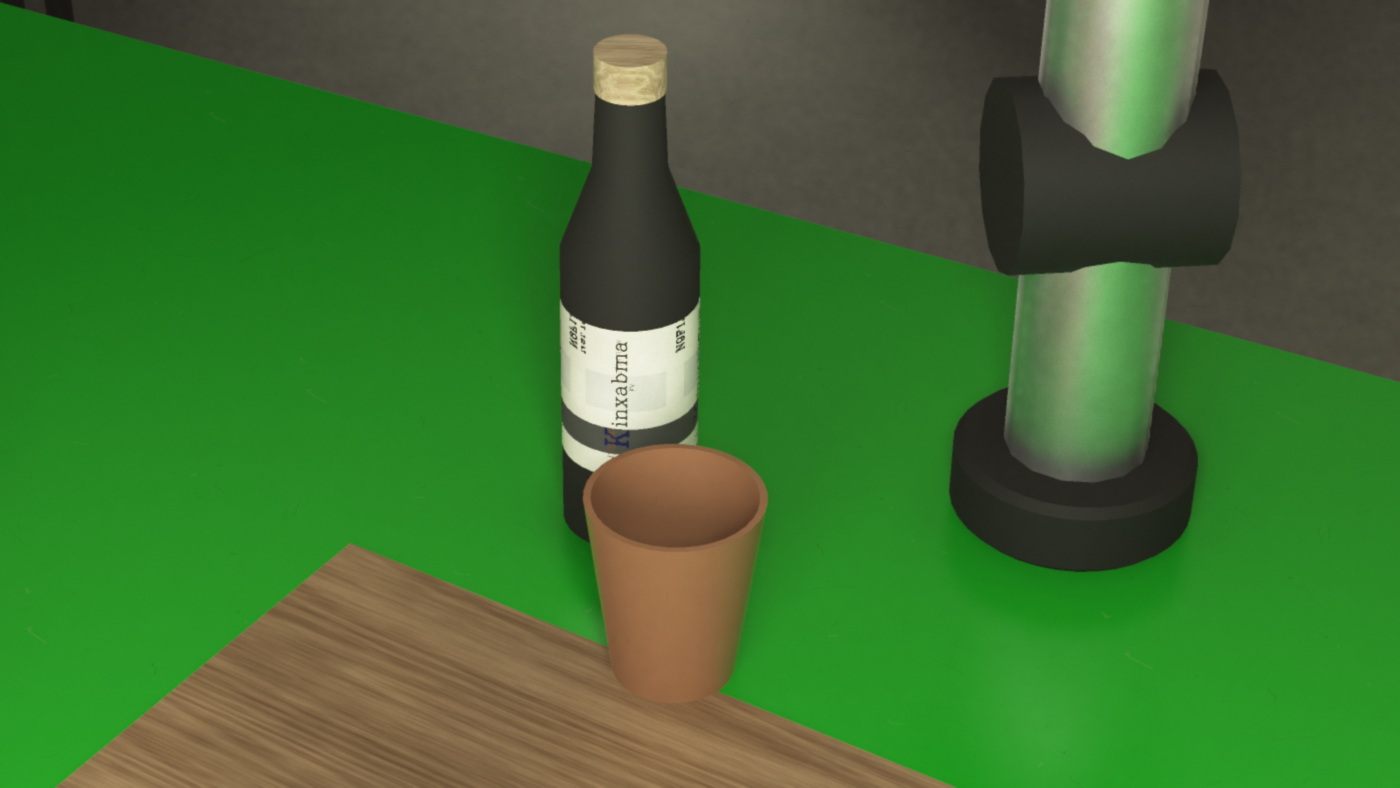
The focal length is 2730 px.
Input: Which sits further from the lens, pixel (1379, 273) or the bottle at pixel (627, 281)? Use a full sentence.
Output: Between pixel (1379, 273) and the bottle at pixel (627, 281), the one that lies farther from the camera is pixel (1379, 273).
Input: Which sits further from the lens, the cup at pixel (673, 590) or pixel (533, 17)? Use a full sentence.
Output: Between the cup at pixel (673, 590) and pixel (533, 17), the one that lies farther from the camera is pixel (533, 17).
Input: Which sits further from the lens, pixel (1359, 64) or pixel (673, 529)? Use a full sentence.
Output: Between pixel (1359, 64) and pixel (673, 529), the one that lies farther from the camera is pixel (1359, 64).
Input: How far does the camera sit from pixel (1213, 194)? Tell me briefly.
Output: The camera is separated from pixel (1213, 194) by 1115 mm.
Input: Estimate the real-world distance between the cup at pixel (673, 590) and the bottle at pixel (627, 281). Use a full sentence.
Output: A string stretched from the cup at pixel (673, 590) to the bottle at pixel (627, 281) would measure 137 mm.
